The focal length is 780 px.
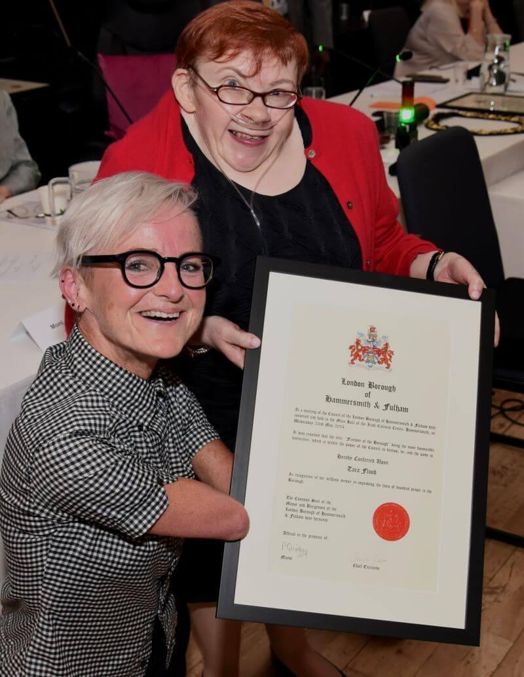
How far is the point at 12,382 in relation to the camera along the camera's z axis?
1700 mm

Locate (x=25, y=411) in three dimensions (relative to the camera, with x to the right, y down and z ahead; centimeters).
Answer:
(-36, 11, 118)

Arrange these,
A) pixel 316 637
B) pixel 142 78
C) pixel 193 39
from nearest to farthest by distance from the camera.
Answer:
1. pixel 193 39
2. pixel 316 637
3. pixel 142 78

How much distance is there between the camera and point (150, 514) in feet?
3.72

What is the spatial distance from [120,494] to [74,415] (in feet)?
0.44

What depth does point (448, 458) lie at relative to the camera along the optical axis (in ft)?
4.25

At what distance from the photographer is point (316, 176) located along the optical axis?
1.64 meters

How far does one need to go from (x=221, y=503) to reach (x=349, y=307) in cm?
39

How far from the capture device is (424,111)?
3639mm

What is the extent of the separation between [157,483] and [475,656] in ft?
4.55

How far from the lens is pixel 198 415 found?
145cm

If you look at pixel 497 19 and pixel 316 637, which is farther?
pixel 497 19

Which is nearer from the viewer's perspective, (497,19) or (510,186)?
(510,186)

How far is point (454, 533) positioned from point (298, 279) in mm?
494

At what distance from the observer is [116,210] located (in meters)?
1.21

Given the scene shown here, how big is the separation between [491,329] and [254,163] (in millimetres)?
571

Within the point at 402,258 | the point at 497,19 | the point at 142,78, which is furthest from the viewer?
the point at 497,19

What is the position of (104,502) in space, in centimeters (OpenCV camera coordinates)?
(-23, 23, 112)

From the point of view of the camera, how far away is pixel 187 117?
160 centimetres

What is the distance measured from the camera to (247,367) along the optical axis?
129 centimetres

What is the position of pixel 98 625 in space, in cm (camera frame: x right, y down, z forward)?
(-27, 47, 127)

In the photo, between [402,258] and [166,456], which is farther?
[402,258]

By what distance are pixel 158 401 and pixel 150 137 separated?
0.58 m
